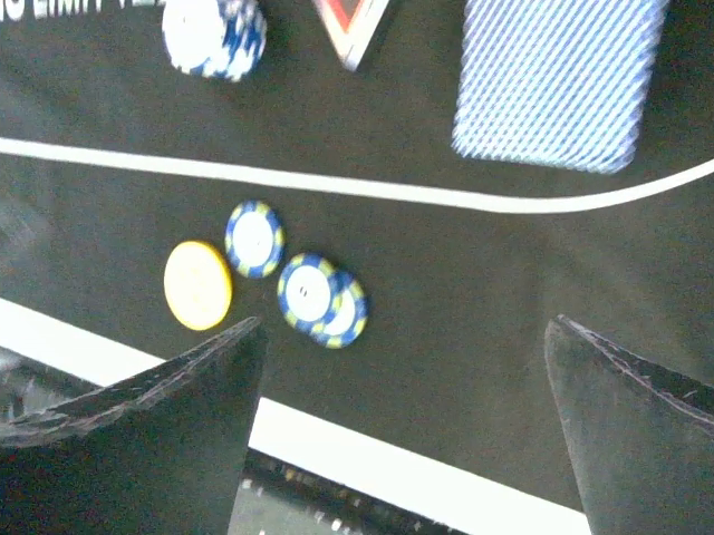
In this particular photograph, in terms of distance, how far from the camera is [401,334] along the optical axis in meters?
0.238

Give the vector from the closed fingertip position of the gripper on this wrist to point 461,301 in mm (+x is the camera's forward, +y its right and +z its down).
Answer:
(70, 33, -2)

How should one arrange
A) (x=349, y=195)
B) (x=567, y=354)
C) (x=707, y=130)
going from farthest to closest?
(x=349, y=195) > (x=707, y=130) > (x=567, y=354)

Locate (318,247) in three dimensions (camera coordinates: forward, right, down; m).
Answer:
(0.256, -0.019, -0.010)

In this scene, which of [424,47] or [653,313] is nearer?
[653,313]

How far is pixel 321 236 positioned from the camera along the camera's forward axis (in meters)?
0.254

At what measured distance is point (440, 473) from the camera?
0.781 feet

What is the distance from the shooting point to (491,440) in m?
0.221

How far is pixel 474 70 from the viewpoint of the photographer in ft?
0.602

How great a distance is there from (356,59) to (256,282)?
13.3cm

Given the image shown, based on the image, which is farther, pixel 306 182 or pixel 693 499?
pixel 306 182

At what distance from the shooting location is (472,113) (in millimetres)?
187

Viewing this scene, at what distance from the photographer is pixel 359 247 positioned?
24.3 centimetres

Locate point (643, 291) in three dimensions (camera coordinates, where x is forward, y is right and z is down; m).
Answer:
(0.178, 0.113, 0.009)

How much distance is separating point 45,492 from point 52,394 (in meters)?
0.414

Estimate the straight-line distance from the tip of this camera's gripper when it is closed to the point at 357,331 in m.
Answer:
0.101

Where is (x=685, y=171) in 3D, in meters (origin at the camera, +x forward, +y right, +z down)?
(0.165, 0.121, -0.036)

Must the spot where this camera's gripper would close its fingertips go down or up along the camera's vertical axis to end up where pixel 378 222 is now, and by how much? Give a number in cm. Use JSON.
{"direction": "up", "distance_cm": 4.0}

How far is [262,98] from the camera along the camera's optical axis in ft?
0.855

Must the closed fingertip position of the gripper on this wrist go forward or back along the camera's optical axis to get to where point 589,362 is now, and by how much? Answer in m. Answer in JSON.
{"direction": "back", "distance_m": 0.043}

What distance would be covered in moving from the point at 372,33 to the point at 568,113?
3.90 inches

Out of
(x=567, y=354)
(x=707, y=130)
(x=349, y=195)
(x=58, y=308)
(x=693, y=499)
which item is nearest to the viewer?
(x=693, y=499)

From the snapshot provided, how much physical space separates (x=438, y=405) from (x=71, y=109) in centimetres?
31.3

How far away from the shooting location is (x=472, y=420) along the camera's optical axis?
0.736ft

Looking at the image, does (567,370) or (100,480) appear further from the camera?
(567,370)

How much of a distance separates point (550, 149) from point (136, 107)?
0.256 meters

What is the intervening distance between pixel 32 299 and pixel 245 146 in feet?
0.847
